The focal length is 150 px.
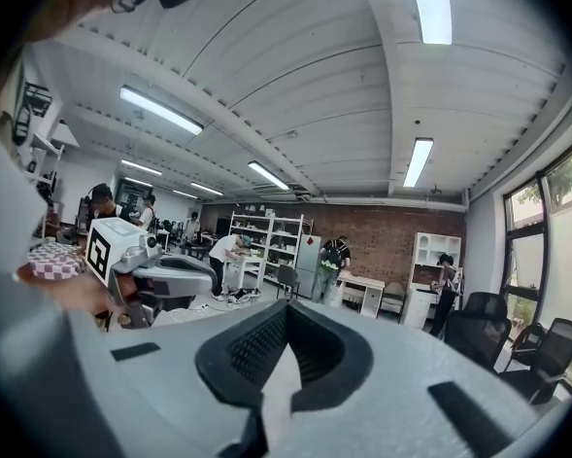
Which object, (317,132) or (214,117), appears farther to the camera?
(317,132)

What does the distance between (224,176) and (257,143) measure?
2607 millimetres

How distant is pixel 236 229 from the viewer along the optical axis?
5712 mm

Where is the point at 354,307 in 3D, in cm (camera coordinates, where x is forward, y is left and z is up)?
(311.4, -167.2, -191.3)

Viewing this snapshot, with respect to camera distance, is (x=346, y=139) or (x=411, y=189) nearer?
(x=346, y=139)

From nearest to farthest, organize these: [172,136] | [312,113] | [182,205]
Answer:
[312,113], [172,136], [182,205]

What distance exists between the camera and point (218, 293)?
2602 millimetres

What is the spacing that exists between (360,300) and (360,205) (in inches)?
95.97

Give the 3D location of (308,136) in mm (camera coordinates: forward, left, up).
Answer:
(2085, -353, 1464)

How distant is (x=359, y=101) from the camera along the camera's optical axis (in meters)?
1.21

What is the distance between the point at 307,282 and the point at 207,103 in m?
3.95

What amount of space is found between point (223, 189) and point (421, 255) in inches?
267.61

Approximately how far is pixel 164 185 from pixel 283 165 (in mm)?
5488

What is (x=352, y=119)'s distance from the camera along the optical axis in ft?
4.96

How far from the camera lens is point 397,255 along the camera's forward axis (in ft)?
9.68

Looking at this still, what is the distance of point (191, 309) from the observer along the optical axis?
1.93 meters

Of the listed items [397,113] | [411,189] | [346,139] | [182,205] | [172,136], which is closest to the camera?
[397,113]

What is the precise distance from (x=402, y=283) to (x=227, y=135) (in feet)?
15.95

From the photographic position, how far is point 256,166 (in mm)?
2690

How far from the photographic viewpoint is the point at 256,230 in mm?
4785

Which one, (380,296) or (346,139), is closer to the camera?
(346,139)

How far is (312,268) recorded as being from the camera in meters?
3.50

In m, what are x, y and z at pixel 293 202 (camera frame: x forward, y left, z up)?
(4.839, -0.260, 0.879)
